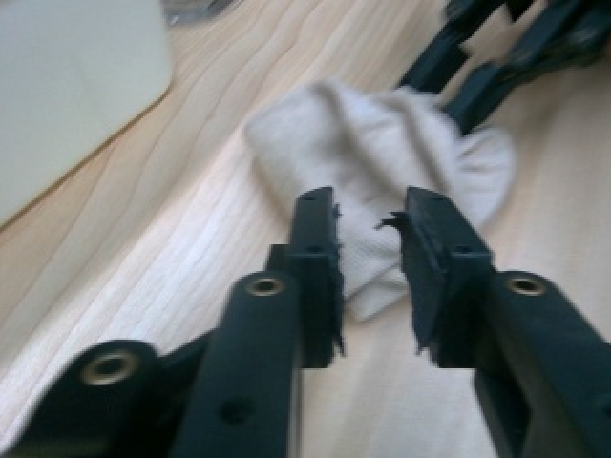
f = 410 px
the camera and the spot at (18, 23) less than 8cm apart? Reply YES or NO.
NO

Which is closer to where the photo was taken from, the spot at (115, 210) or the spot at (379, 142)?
The spot at (379, 142) is closer.

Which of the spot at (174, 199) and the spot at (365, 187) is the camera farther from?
It would be the spot at (174, 199).

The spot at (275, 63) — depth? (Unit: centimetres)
Estimated at 22.3cm.

